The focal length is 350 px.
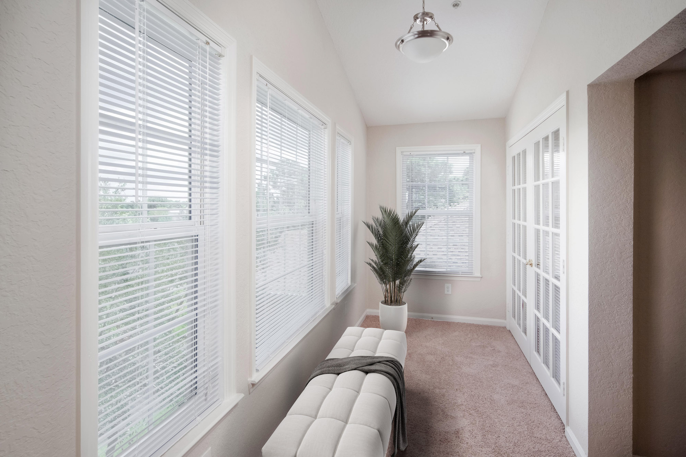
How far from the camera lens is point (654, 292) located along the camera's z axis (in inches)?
70.6

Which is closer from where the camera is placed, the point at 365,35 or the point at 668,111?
the point at 668,111

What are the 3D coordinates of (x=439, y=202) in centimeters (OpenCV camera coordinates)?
(116, -31, 419)

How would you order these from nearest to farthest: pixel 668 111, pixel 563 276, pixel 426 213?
pixel 668 111
pixel 563 276
pixel 426 213

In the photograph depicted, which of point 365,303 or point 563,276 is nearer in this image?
point 563,276

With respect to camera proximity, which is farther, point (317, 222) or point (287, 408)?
point (317, 222)

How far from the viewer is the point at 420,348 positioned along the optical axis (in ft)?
11.2

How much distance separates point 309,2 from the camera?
2.40 m

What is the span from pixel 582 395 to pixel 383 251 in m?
1.90

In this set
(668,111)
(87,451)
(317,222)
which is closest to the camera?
(87,451)

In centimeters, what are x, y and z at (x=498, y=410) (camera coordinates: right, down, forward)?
(106, 124, 239)

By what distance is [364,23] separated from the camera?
272 cm

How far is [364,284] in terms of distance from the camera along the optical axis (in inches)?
167

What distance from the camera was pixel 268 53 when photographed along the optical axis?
5.84 feet

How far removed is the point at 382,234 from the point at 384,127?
5.04 feet

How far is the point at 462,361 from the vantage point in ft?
10.3

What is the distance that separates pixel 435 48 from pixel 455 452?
2.34m

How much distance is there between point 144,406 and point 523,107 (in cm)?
344

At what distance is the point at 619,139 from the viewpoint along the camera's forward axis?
1.77 meters

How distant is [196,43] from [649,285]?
2.38 meters

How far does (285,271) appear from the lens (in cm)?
207

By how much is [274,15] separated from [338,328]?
240cm

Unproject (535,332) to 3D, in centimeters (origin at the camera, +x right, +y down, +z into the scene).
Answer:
(157, 85, 286)
